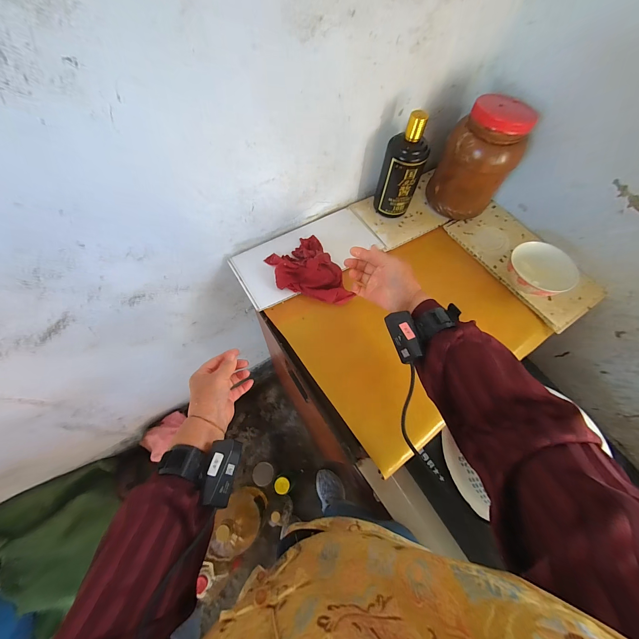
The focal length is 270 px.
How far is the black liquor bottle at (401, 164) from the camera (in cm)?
55.0
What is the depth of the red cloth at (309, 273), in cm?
53.5
